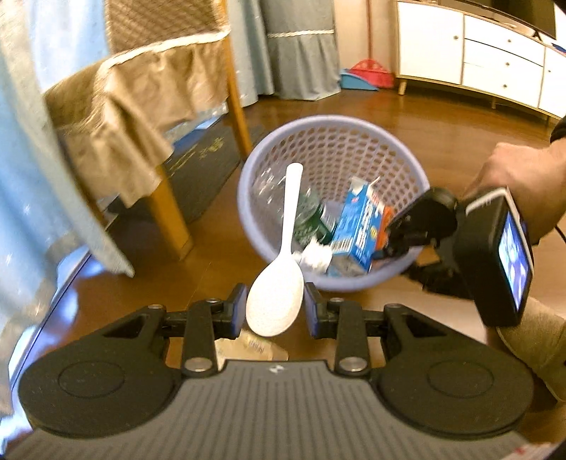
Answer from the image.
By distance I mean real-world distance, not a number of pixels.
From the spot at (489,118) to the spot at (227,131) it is 1.368 m.
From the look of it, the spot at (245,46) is 1.061 m from the camera.
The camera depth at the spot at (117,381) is 0.047 m.
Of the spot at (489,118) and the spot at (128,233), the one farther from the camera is the spot at (489,118).
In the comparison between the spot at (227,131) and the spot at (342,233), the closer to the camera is the spot at (342,233).
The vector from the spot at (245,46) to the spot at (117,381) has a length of 1.370 m.
